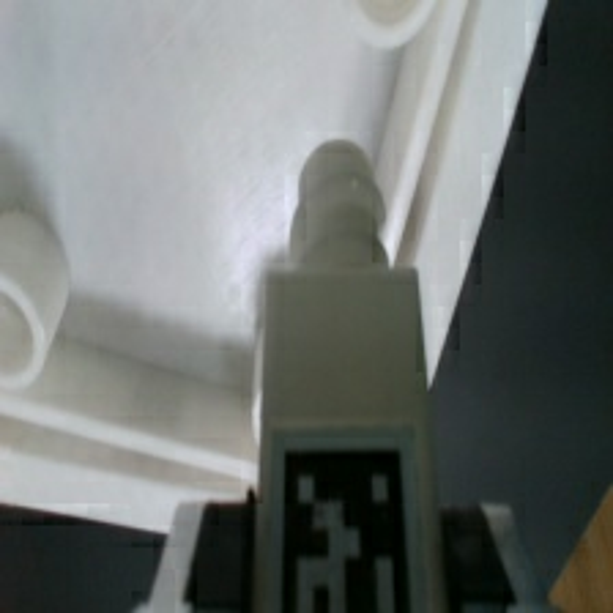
What is the distance between the surface at (129, 244) and the surface at (47, 551), measured point to point?
A. 135 millimetres
B. 67 millimetres
A
Report the depth value at the surface at (578, 275).
A. 207 millimetres
B. 397 millimetres
A
Could you check if the surface at (294, 206) is closer to the camera than 300 millimetres?
A. No
B. Yes
B
Find the distance between the surface at (283, 198) and the camera.
A. 182 millimetres
B. 110 millimetres
C. 302 millimetres
D. 66 millimetres
A
